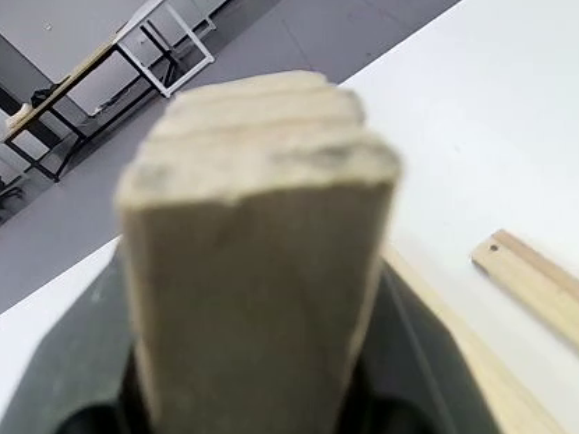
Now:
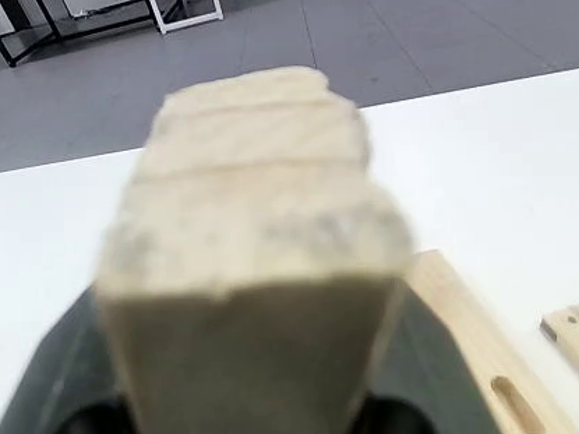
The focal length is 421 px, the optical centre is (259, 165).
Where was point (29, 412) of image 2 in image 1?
on the gripper
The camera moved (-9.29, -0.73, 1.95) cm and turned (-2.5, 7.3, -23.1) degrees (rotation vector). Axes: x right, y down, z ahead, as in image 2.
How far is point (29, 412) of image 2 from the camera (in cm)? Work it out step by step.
Same point in image 1: it moves with the camera, so can't triangulate
Depth by eye ≈ 5.7 cm
